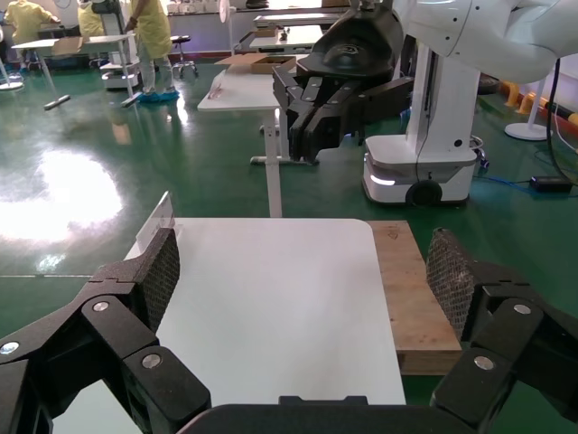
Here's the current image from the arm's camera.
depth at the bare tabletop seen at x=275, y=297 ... 30 inches
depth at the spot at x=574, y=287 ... 70 inches
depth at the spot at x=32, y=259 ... 83 inches
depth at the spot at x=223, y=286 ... 31 inches
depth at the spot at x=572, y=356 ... 4 inches
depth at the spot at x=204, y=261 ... 34 inches
